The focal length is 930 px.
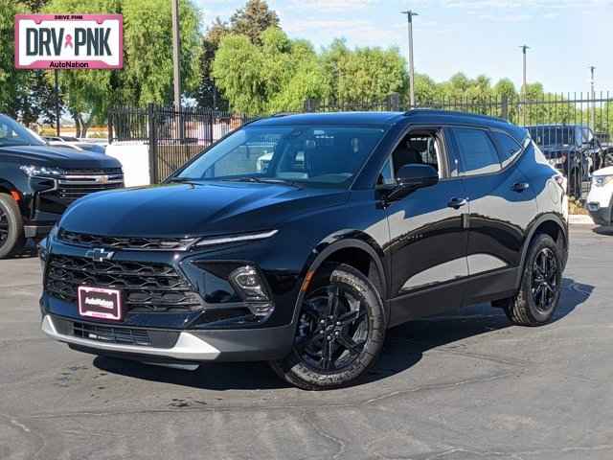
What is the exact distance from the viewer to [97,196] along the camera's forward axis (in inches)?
230

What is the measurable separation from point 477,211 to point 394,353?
47.4 inches

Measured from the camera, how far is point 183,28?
5056 cm

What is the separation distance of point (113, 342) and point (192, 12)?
1899 inches

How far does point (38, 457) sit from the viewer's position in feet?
14.6

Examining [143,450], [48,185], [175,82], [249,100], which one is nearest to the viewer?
[143,450]

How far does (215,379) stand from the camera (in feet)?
19.5

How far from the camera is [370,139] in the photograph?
627 cm

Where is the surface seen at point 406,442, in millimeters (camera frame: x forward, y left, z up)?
(4719, -508, -1076)

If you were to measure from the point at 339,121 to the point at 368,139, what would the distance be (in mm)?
395

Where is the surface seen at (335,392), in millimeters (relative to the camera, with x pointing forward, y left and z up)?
(5617, -176, -980)

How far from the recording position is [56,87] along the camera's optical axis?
38.3 meters

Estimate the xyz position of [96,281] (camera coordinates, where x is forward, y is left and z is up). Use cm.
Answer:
(526, 119, -29)

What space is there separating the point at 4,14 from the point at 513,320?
44.7m

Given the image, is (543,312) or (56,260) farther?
(543,312)

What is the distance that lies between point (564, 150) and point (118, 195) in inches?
633

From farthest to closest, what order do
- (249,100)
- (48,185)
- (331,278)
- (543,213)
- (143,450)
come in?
(249,100) → (48,185) → (543,213) → (331,278) → (143,450)

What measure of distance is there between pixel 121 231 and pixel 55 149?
754cm

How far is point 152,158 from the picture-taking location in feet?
74.0

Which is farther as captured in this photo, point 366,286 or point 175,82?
point 175,82

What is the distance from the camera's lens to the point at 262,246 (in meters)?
5.14

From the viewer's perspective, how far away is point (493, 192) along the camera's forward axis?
23.2ft

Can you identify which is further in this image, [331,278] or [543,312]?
[543,312]
